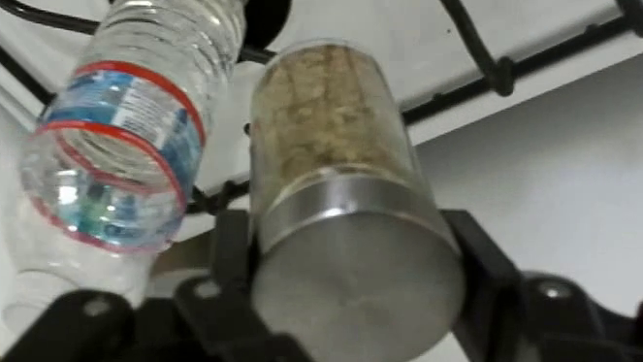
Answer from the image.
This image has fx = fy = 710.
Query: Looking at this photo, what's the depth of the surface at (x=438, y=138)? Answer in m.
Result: 0.434 meters.
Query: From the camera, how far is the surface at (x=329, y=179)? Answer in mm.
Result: 149 millimeters.
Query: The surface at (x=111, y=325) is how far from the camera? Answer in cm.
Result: 10.8 centimeters.
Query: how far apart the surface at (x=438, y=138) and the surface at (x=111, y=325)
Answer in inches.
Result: 13.6 inches.
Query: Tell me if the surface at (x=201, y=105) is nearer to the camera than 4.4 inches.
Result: No.
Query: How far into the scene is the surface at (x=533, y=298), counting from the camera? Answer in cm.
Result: 13.0 centimeters.
